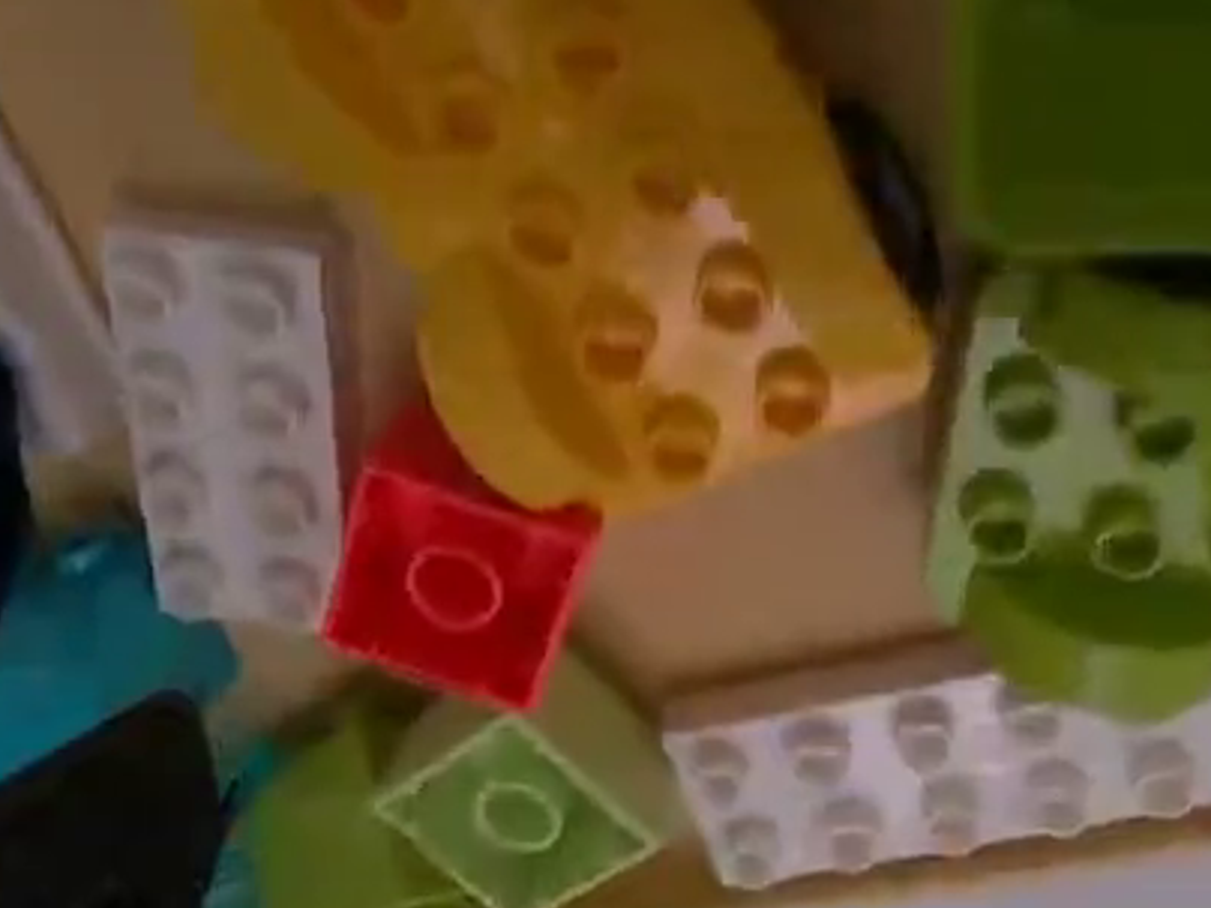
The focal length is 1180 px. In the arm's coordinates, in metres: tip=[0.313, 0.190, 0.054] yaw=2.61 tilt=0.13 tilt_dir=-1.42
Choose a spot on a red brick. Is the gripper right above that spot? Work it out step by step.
Red brick: at (457, 582)
Where the gripper would land: (790, 452)
Offset right in the image ≈ -0.045 m
Offset up in the image ≈ -0.023 m
Image right, in the arm's axes = (cos(yaw), sin(yaw)) = (cos(2.61), sin(2.61)) = (-0.862, 0.507)
Image up, in the arm's axes = (-sin(yaw), cos(yaw)) = (-0.507, -0.862)
Move = offset right * image right + offset up * image up = -0.045 * (-0.862, 0.507) + (-0.023) * (-0.507, -0.862) = (0.050, -0.003) m
Goal = tip + move = (0.313, 0.190) + (0.050, -0.003) = (0.363, 0.187) m
Length of the move = sqrt(0.050^2 + (-0.003)^2) = 0.050 m
Lined up (within 0.02 m)? 0.050 >= 0.02, so no
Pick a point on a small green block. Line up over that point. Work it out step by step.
Small green block: at (520, 813)
Where the gripper would land: (790, 452)
Offset right in the image ≈ -0.040 m
Offset up in the image ≈ -0.064 m
Image right, in the arm's axes = (cos(yaw), sin(yaw)) = (cos(2.61), sin(2.61)) = (-0.862, 0.507)
Image up, in the arm's axes = (-sin(yaw), cos(yaw)) = (-0.507, -0.862)
Move = offset right * image right + offset up * image up = -0.040 * (-0.862, 0.507) + (-0.064) * (-0.507, -0.862) = (0.067, 0.035) m
Goal = tip + move = (0.313, 0.190) + (0.067, 0.035) = (0.380, 0.225) m
Length of the move = sqrt(0.067^2 + 0.035^2) = 0.076 m
Lined up before moving (within 0.02 m)? 0.076 >= 0.02, so no
